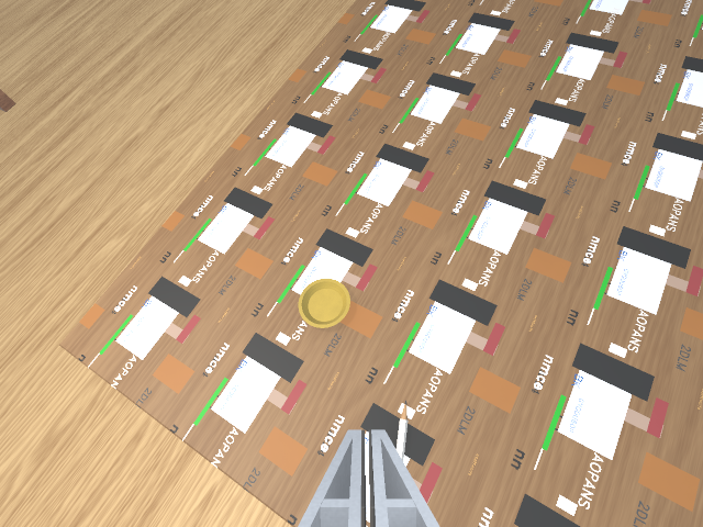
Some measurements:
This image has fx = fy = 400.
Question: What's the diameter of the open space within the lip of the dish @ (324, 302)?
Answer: about 5.6 cm

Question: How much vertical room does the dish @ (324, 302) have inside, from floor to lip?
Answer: about 0.8 cm

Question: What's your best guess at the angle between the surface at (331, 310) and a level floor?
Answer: about 0°

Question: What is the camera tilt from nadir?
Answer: about 28°

